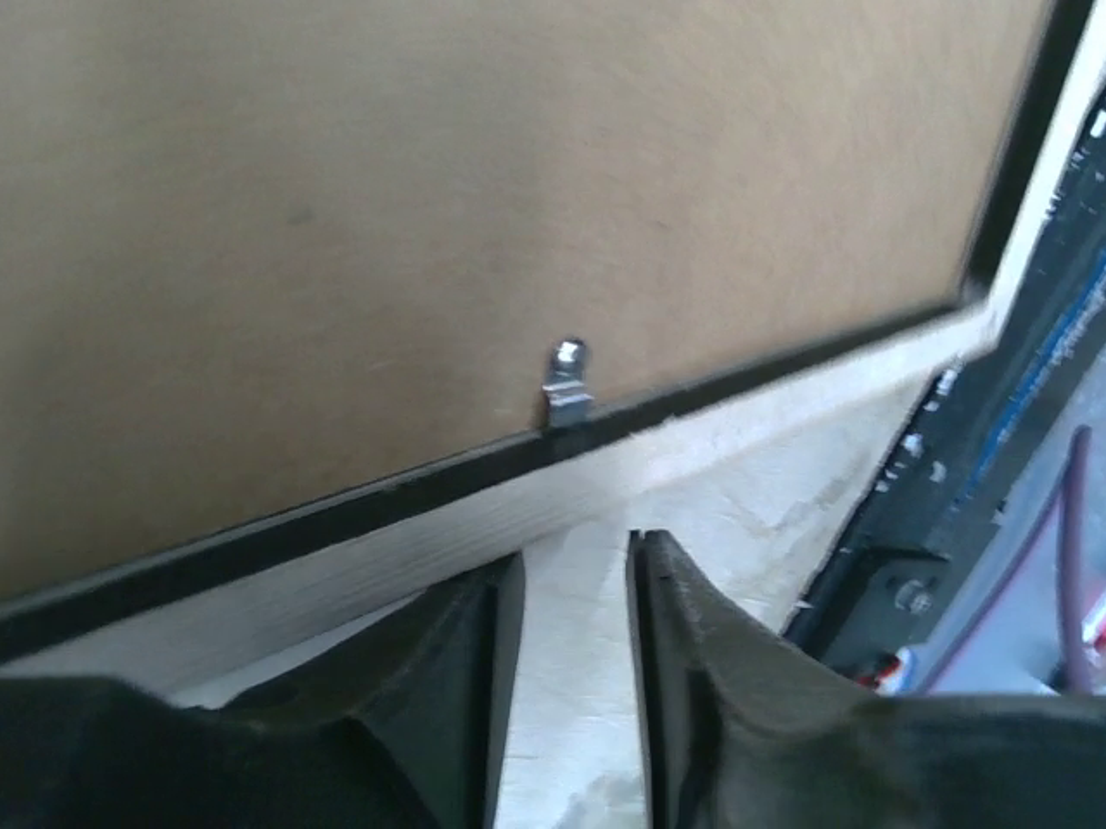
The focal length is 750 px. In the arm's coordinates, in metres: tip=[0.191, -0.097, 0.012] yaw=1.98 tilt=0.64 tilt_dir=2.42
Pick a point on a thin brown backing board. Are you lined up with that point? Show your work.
Thin brown backing board: at (261, 220)
Where the gripper would land, going straight down: (568, 537)
Offset right in the image ≈ -0.042 m
Offset up in the image ≈ 0.072 m
Image right, in the arm's axes = (cos(yaw), sin(yaw)) = (cos(1.98), sin(1.98)) = (-0.398, 0.917)
Image up, in the arm's axes = (-sin(yaw), cos(yaw)) = (-0.917, -0.398)
Move = offset right · image right + offset up · image up = -0.042 · (-0.398, 0.917) + 0.072 · (-0.917, -0.398) = (-0.049, -0.067) m
Target = tip + move = (0.191, -0.097) + (-0.049, -0.067) = (0.142, -0.164) m
Length of the move = √((-0.049)² + (-0.067)²) = 0.083 m
Lined up (within 0.02 m)? 0.083 ≥ 0.02, so no
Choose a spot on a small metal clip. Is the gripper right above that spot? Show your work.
Small metal clip: at (565, 396)
Where the gripper would land, going straight down: (568, 537)
Offset right in the image ≈ 0.003 m
Offset up in the image ≈ 0.028 m
Image right, in the arm's axes = (cos(yaw), sin(yaw)) = (cos(1.98), sin(1.98)) = (-0.398, 0.917)
Image up, in the arm's axes = (-sin(yaw), cos(yaw)) = (-0.917, -0.398)
Move = offset right · image right + offset up · image up = 0.003 · (-0.398, 0.917) + 0.028 · (-0.917, -0.398) = (-0.027, -0.008) m
Target = tip + move = (0.191, -0.097) + (-0.027, -0.008) = (0.164, -0.105) m
Length of the move = √((-0.027)² + (-0.008)²) = 0.028 m
Lined up (within 0.02 m)? 0.028 ≥ 0.02, so no
